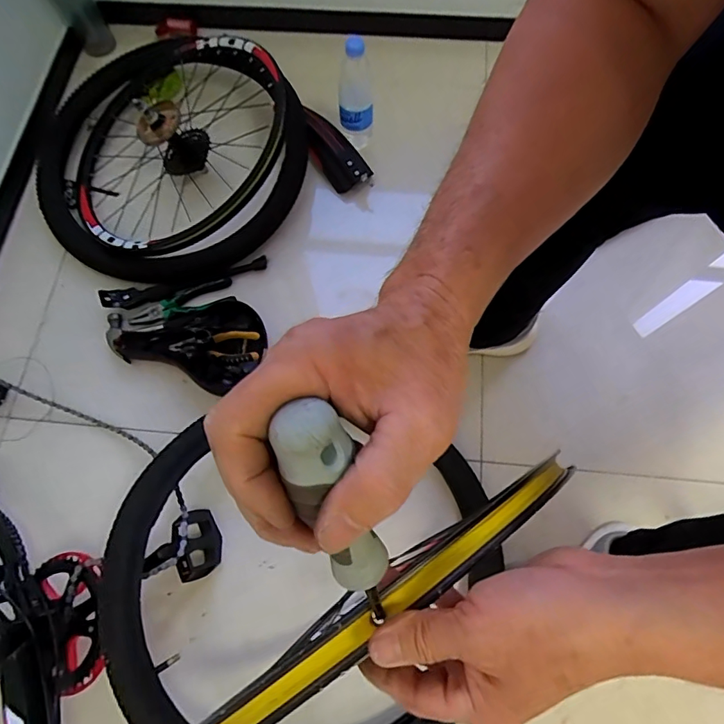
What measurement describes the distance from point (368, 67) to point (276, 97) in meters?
0.182

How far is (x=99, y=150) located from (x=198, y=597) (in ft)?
2.662

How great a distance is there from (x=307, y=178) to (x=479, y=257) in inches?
30.11

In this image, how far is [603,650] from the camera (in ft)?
0.714

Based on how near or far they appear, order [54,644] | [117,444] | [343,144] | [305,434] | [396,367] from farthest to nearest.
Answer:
[343,144] > [117,444] > [54,644] > [396,367] > [305,434]

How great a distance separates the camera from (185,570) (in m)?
0.636

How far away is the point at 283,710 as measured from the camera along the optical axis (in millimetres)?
271

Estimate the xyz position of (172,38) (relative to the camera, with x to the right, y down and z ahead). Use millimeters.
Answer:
(-369, -631, 916)

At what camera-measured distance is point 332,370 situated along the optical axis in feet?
0.600

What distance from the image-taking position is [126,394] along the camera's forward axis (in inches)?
30.95

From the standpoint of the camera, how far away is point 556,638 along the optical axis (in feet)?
0.727

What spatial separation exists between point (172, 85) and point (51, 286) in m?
0.462

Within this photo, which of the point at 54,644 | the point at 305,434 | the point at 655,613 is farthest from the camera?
the point at 54,644

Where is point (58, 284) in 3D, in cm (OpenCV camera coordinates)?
(-54.7, -14.1, 84.7)

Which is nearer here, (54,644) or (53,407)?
(54,644)

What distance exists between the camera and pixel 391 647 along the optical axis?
254 millimetres

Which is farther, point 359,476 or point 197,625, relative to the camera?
point 197,625

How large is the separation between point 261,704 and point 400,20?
1.057 meters

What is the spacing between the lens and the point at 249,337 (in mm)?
780

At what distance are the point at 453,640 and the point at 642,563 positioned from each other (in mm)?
109

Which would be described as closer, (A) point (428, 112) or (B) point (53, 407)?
(B) point (53, 407)

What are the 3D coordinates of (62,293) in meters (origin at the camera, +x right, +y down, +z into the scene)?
(-0.534, -0.123, 0.839)

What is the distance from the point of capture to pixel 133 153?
848 mm
